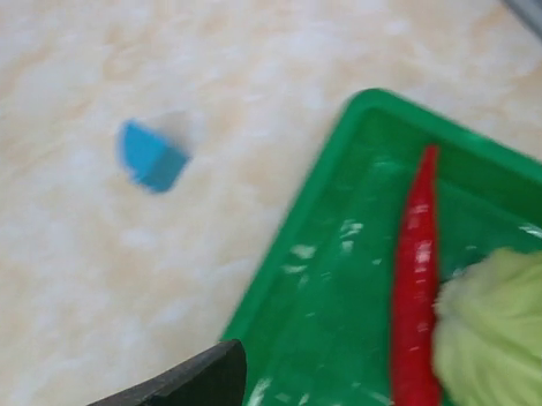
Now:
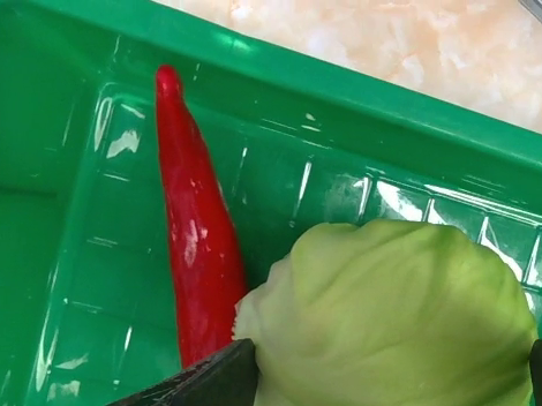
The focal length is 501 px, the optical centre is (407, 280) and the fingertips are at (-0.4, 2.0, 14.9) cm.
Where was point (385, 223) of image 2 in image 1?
out of view
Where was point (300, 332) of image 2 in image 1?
[494, 297]
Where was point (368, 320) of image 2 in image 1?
[536, 297]
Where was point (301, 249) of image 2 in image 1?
[498, 255]
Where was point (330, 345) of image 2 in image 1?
[512, 306]
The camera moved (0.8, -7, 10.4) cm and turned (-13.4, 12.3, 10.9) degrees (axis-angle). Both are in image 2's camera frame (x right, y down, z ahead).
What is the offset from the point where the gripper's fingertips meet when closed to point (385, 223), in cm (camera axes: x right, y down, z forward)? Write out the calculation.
Match in image 1: out of view, so can't triangulate
Depth ≈ 14.5 cm
Right of the camera = (x − centre x) × depth / focal length = (385 − 407) × 14.5 / 501 = -0.6 cm
Down from the camera = (y − centre y) × depth / focal length = (223 − 280) × 14.5 / 501 = -1.6 cm
From the fingertips = (right, down, depth) − fingertips = (-0.6, -1.6, 14.5) − (-0.4, 2.0, 14.9) = (-0.2, -3.6, -0.4) cm
Between the fingers? no
